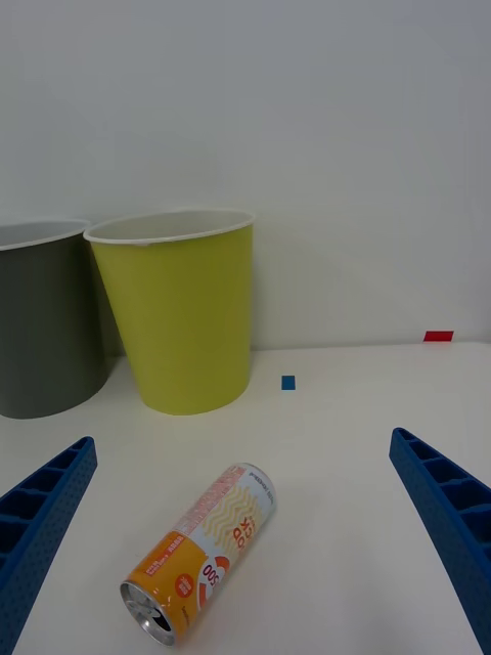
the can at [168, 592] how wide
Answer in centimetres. Around 5.1 cm across.
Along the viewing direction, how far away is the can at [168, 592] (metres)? Roughly 0.260 m from the viewpoint.
